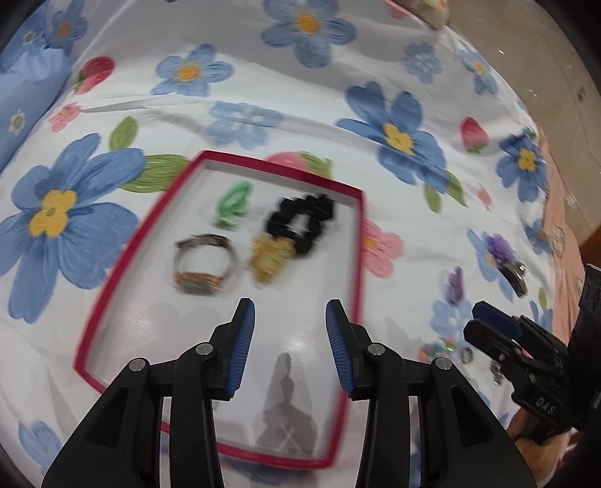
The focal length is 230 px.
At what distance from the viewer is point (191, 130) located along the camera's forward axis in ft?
0.940

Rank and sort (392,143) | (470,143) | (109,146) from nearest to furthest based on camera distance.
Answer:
(109,146), (392,143), (470,143)

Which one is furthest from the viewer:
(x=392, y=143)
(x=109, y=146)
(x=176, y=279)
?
(x=392, y=143)

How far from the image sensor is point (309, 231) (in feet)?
0.752

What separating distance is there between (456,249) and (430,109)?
0.356 m

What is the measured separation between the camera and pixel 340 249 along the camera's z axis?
0.247 m

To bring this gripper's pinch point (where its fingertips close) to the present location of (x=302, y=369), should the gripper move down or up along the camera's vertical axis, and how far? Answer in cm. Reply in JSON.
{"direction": "down", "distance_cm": 6.6}

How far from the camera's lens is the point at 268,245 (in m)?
0.208

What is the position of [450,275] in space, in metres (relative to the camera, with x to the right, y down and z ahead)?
(0.225, 0.040, 0.266)

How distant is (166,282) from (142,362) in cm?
13.8

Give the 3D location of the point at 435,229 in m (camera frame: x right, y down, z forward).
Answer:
(0.225, -0.027, 0.305)

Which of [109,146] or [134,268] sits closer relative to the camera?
[134,268]

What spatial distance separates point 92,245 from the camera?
174mm

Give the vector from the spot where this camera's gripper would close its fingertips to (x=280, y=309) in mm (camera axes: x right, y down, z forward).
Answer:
(-8, 20, 69)

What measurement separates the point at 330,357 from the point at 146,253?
196mm

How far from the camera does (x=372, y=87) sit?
37.1cm

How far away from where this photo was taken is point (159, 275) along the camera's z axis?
0.190 meters

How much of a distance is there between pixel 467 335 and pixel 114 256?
0.310 meters

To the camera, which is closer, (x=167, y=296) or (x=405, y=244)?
(x=167, y=296)

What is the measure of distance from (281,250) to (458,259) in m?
0.278

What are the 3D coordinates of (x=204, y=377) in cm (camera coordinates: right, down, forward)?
(-2.8, 4.3, 6.4)

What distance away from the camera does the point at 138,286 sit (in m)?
0.177

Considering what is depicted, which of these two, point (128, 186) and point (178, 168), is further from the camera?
point (178, 168)

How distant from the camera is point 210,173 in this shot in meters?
0.271

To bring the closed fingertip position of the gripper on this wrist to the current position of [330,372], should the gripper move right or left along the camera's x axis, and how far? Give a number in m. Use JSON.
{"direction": "right", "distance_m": 0.035}

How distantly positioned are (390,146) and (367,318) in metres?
0.335

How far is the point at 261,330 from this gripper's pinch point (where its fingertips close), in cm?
7.0
